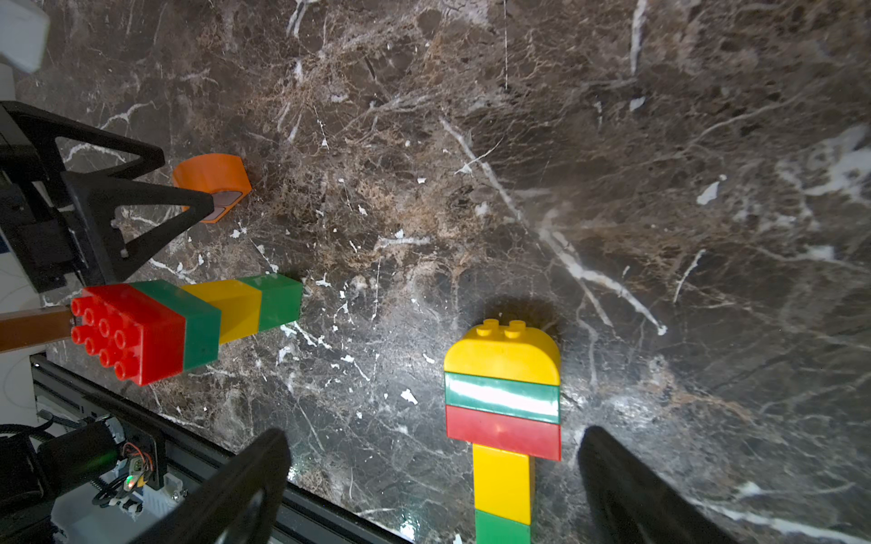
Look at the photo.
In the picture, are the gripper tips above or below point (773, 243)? below
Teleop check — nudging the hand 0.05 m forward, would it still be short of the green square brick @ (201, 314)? yes
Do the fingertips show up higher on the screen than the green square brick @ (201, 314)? no
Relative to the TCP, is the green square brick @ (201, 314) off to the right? no
